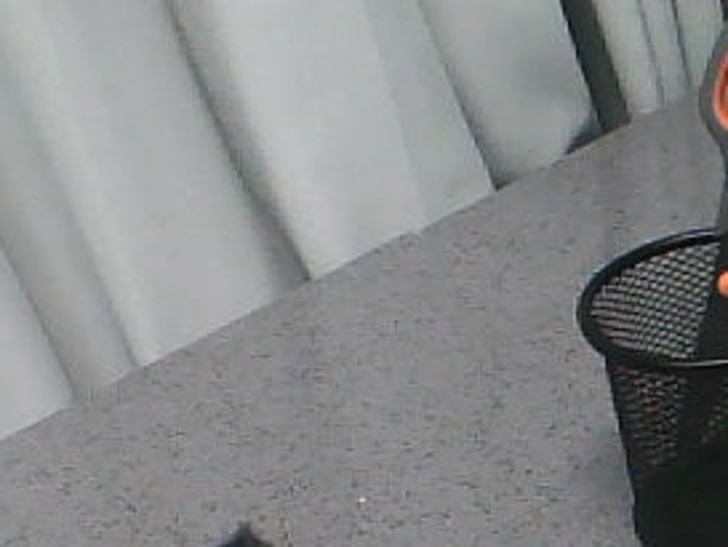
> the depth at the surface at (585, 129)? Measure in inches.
Approximately 34.5 in
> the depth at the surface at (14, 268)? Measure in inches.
Approximately 26.9 in
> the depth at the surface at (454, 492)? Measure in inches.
Approximately 22.2 in
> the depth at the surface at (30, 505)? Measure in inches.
Approximately 24.6 in
